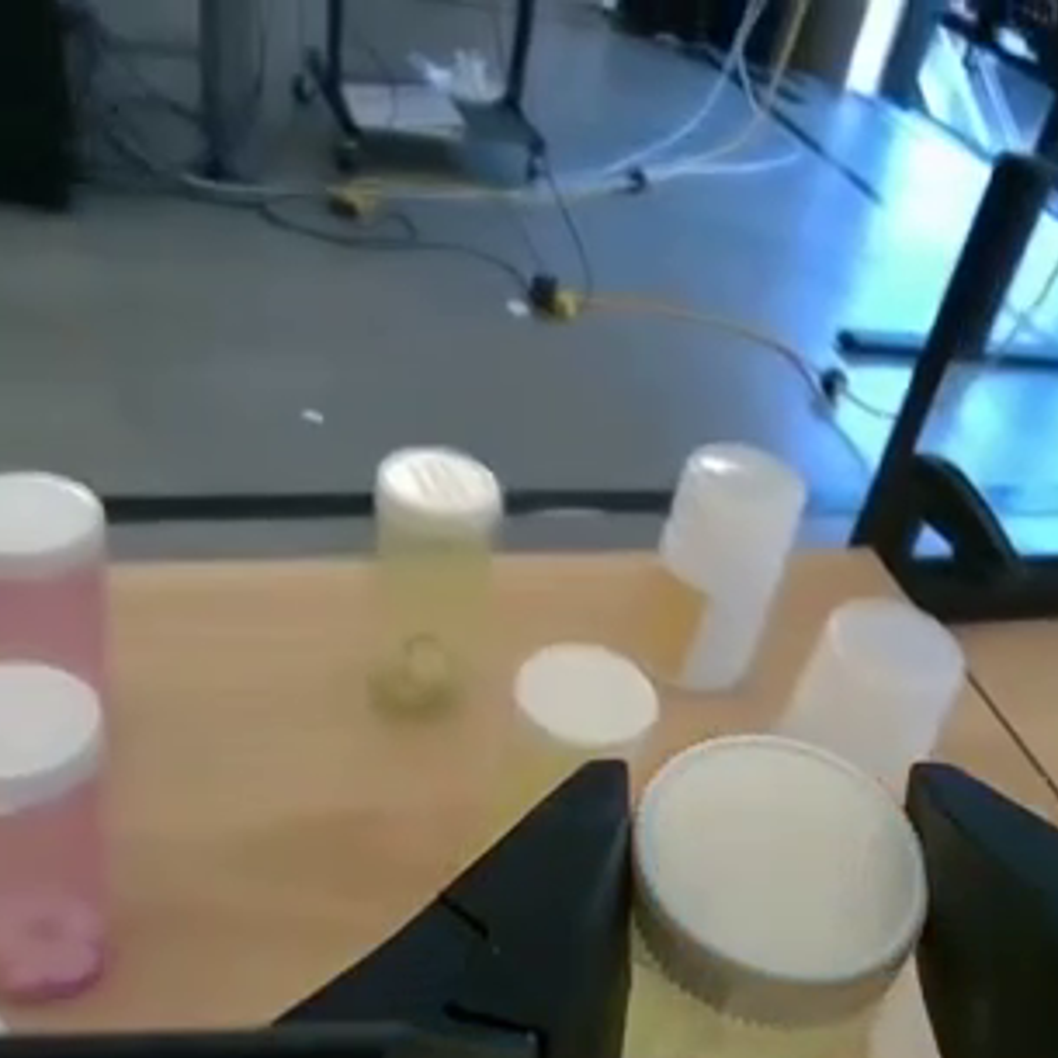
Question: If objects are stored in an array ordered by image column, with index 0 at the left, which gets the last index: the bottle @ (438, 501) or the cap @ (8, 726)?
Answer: the bottle

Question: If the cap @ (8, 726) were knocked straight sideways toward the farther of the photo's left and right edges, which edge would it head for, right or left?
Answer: right

